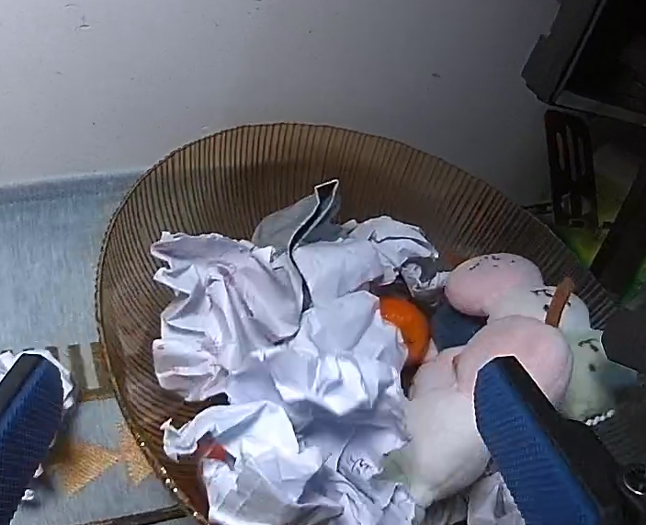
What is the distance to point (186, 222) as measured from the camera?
262 millimetres

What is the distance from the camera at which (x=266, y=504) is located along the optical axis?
5.27 inches

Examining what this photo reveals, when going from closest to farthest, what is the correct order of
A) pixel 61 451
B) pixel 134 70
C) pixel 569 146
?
pixel 61 451
pixel 134 70
pixel 569 146

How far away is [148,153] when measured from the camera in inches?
11.10

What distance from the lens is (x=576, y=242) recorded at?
396 millimetres

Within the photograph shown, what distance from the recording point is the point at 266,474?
0.134 metres

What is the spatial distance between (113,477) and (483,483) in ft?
0.466

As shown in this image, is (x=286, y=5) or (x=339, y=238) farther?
(x=339, y=238)

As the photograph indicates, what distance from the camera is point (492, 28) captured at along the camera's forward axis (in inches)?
13.08

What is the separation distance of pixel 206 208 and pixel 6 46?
0.410 ft

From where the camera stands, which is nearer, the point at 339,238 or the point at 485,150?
the point at 339,238

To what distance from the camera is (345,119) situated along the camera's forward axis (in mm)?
331

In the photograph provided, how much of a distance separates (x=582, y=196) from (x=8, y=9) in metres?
0.401

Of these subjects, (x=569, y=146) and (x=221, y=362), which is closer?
(x=221, y=362)

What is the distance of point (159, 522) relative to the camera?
0.647 ft

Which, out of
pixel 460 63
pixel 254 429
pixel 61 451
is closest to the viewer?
pixel 254 429

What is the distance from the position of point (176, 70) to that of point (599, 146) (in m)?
0.351

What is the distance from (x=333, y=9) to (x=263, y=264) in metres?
0.147

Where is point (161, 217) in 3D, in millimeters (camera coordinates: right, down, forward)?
(-71, -19, 242)

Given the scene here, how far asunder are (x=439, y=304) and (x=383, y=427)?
0.142 meters

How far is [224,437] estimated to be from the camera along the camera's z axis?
0.454 feet

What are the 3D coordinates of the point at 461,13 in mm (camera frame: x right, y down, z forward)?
(87, -148, 311)

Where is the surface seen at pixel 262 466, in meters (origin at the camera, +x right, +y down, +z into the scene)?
(-0.014, 0.051, 0.134)
